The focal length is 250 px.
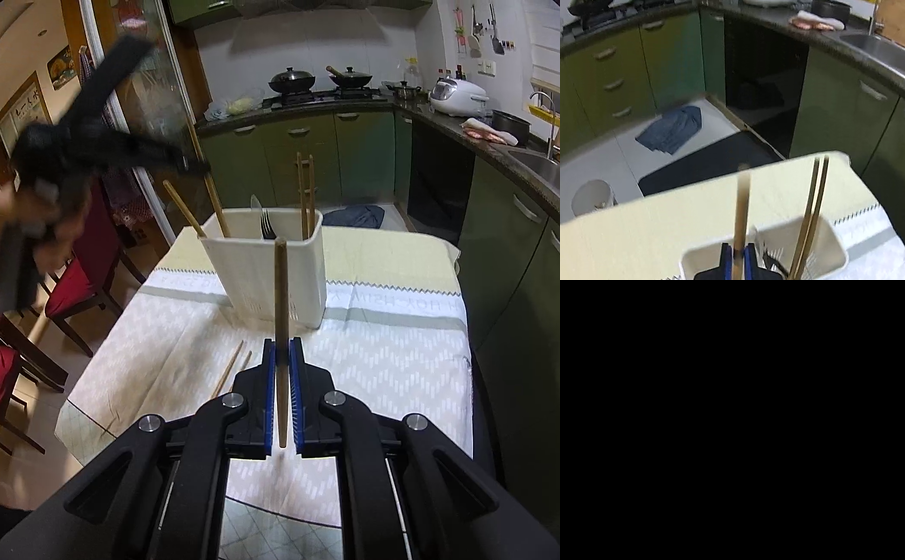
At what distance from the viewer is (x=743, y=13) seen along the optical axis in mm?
1143

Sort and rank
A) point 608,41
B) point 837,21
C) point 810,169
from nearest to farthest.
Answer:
point 810,169, point 837,21, point 608,41

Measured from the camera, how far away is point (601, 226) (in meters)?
0.381

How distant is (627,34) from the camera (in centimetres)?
130.2

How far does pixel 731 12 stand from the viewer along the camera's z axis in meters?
1.218

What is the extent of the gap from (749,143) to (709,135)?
0.287 m

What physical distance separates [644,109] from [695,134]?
0.422 m

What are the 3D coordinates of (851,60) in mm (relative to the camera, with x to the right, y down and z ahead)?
(402, -293, 769)

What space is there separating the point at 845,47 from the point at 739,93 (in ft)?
2.639

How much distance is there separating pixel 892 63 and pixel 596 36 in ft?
4.738

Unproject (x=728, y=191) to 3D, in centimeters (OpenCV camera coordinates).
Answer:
(-0.7, 9.1, 43.6)

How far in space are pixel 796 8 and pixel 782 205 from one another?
1.237m

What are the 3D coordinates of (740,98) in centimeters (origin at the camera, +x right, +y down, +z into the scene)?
(4.8, -26.2, 154.8)

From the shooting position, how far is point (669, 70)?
5.364 feet

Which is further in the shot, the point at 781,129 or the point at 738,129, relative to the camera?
the point at 738,129

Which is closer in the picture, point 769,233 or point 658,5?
point 769,233

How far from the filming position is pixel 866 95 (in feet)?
2.527

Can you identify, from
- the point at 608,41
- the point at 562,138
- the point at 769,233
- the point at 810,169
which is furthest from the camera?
the point at 562,138

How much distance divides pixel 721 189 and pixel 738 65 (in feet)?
3.582

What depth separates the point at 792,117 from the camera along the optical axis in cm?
118.6

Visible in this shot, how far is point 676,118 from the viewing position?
1.795 meters

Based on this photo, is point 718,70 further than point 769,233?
Yes

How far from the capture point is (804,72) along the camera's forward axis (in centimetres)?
99.1
